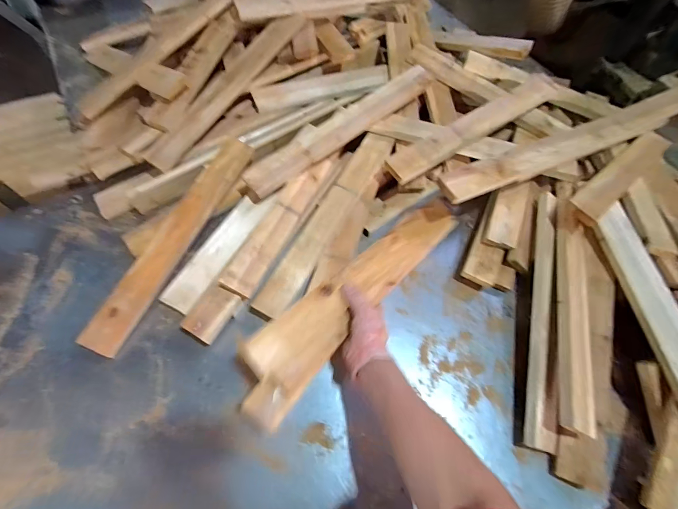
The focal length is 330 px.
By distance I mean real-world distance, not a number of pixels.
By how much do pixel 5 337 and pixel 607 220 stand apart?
1.169m

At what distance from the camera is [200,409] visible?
21.26 inches

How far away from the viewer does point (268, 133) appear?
2.544ft

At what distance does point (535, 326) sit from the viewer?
0.597m

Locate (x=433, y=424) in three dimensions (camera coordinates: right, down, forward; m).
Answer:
(0.108, 0.196, 0.373)

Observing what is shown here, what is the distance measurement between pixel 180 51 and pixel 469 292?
2.884ft

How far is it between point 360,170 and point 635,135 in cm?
70.1

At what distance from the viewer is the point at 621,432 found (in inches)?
22.37

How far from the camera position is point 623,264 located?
621 mm

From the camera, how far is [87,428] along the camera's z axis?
0.525 metres

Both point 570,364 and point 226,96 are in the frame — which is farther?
point 226,96

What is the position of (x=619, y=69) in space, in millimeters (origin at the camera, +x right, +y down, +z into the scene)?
(835, -551, 968)

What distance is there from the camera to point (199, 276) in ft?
2.052

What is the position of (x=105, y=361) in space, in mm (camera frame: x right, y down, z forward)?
(-407, 187, 567)

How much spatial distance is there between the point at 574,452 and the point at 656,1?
112.7 centimetres

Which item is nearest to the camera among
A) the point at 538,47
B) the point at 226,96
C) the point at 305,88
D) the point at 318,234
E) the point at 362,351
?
the point at 362,351

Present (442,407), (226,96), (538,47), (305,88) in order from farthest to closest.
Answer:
(538,47), (305,88), (226,96), (442,407)

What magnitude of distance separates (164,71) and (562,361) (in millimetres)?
960

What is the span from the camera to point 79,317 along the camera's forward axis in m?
0.603

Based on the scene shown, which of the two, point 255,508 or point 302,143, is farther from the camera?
point 302,143

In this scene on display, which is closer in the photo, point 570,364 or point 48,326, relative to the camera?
point 570,364

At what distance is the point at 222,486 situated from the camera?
1.625 ft

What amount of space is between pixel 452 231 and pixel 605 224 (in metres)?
0.297
